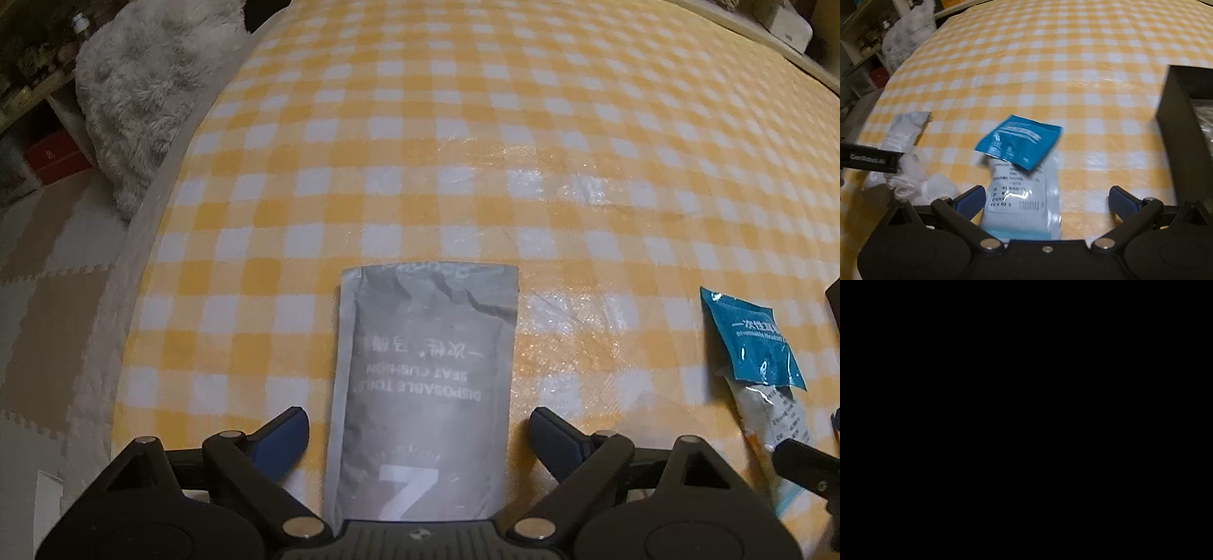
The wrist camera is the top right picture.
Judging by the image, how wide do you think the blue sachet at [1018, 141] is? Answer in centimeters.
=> approximately 5.9 cm
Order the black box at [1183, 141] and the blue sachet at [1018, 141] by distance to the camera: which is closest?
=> the black box
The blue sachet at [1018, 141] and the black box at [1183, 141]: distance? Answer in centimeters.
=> approximately 14.3 cm
